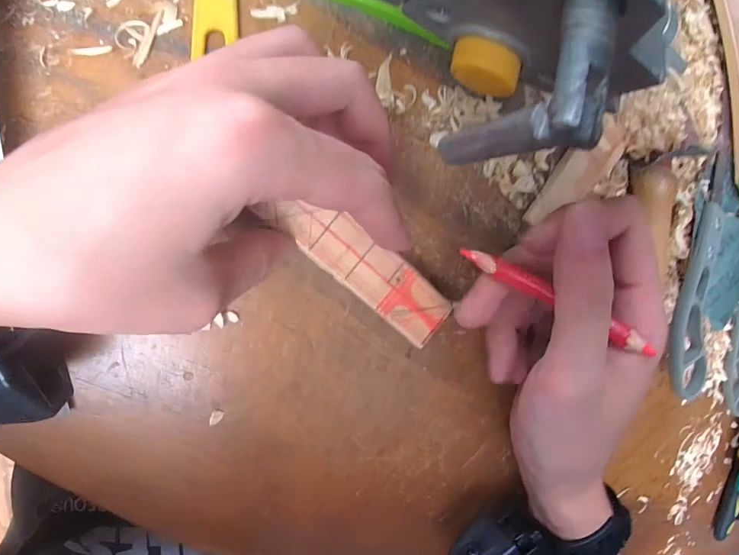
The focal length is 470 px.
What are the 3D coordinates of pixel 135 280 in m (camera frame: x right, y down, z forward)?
(-0.053, 0.000, 0.099)

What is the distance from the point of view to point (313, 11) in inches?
7.02

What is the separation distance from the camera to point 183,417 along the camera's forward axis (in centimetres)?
18.4

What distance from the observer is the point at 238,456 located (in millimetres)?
193

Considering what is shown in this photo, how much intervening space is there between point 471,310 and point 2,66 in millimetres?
219

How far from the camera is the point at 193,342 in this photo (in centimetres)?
18.3

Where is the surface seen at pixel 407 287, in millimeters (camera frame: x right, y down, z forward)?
(16, 4, 191)

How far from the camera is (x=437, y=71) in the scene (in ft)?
0.64

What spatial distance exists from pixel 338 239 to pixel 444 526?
169 millimetres

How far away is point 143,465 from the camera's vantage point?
0.18 m

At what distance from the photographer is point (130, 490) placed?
0.18m

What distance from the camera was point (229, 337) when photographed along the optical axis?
186mm

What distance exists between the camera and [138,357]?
176 millimetres

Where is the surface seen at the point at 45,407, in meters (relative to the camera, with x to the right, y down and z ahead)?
(-0.108, 0.042, 0.125)
